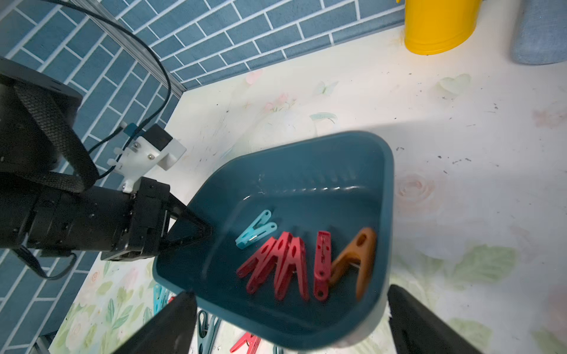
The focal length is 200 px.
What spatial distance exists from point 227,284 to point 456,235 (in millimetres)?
255

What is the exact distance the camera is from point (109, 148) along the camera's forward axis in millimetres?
566

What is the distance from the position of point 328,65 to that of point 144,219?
40.7cm

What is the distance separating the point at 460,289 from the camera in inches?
7.45

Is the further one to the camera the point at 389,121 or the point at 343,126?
the point at 343,126

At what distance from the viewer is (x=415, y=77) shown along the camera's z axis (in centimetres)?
30.7

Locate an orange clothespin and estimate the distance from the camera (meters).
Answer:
(357,259), 0.174 meters

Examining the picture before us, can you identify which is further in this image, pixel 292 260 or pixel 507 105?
pixel 507 105

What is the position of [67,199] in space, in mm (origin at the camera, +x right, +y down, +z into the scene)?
(-185, 12, 168)

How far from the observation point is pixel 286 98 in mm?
429

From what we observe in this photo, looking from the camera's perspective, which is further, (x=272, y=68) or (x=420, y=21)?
(x=272, y=68)

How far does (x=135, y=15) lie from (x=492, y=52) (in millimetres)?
762

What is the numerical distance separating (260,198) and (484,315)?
0.862ft

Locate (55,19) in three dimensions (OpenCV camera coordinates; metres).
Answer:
(-0.552, -0.365, 0.477)

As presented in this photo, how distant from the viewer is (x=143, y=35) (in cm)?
57.0

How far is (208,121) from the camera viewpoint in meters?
0.535

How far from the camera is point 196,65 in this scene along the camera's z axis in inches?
24.16

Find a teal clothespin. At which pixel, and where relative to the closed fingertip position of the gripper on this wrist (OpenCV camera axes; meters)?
[256,229], offset (-0.039, 0.006, 0.167)

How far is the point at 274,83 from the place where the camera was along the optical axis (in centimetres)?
47.2
